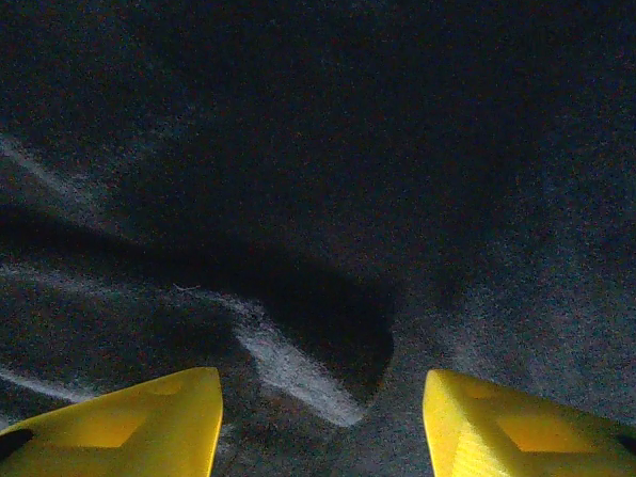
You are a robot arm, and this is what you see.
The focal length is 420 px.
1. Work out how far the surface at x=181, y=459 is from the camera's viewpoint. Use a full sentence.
The camera sees the surface at x=181, y=459 at a depth of 7.0 centimeters.
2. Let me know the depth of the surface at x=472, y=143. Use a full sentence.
The z-distance from the camera to the surface at x=472, y=143 is 7.9 centimeters.
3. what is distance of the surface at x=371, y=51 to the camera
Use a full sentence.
From the viewpoint of this photo, the surface at x=371, y=51 is 7.0 centimeters away.
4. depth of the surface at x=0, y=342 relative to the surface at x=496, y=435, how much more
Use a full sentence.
From the viewpoint, the surface at x=0, y=342 is farther than the surface at x=496, y=435 by approximately 4.2 centimeters.
